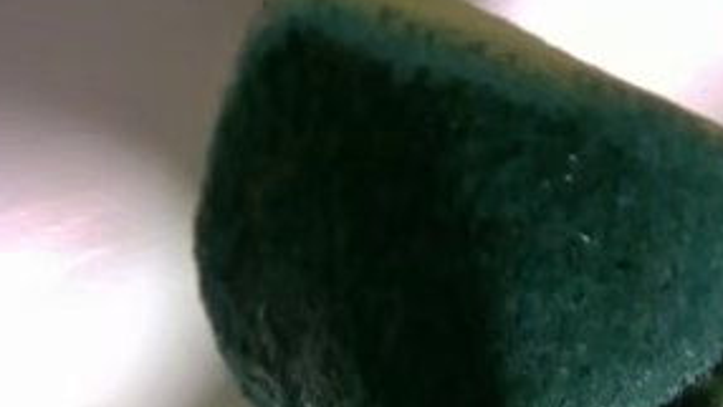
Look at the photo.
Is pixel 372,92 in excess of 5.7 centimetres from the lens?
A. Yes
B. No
A.
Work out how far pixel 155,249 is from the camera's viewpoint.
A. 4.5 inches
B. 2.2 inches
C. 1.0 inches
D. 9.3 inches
A.
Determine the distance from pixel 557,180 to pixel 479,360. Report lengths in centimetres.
1.9 centimetres
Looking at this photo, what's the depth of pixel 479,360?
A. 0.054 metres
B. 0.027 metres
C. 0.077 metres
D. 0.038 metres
C.
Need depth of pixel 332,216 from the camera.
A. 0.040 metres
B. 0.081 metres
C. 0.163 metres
B.
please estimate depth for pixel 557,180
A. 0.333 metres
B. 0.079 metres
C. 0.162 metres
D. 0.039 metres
B.
